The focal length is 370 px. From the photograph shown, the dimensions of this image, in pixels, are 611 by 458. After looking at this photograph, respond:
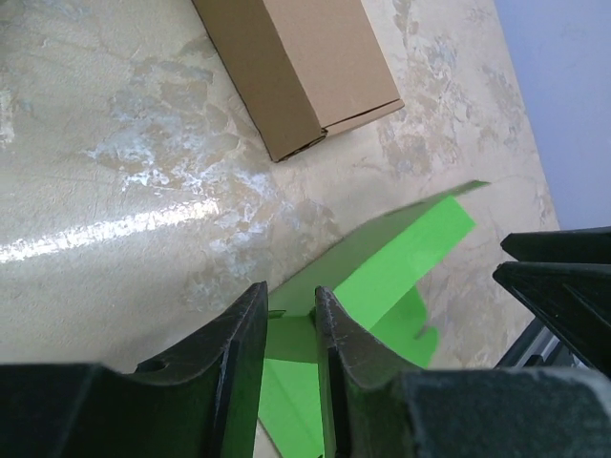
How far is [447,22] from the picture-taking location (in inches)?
17.83

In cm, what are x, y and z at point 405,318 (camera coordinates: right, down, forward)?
(7.6, 7.0, 30.1)

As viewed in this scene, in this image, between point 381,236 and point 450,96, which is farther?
point 450,96

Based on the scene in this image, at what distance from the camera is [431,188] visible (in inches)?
14.41

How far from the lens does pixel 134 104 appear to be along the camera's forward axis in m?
0.195

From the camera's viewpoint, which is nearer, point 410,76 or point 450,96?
point 410,76

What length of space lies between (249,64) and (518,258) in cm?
23.2

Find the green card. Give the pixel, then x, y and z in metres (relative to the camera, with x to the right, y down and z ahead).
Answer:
(401, 258), at (0.044, 0.013, 0.182)

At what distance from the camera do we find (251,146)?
23.8 centimetres

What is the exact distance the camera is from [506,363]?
1.336 feet

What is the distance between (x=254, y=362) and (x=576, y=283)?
0.617 ft

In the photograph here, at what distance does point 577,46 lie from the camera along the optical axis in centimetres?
55.4

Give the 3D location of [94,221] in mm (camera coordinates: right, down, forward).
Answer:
(-102, -5, 174)

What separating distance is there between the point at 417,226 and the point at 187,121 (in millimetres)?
141

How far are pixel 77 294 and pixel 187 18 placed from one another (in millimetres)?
171

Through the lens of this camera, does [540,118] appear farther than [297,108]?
Yes

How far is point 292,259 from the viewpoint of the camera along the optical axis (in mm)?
244

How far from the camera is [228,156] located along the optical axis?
22.6 centimetres
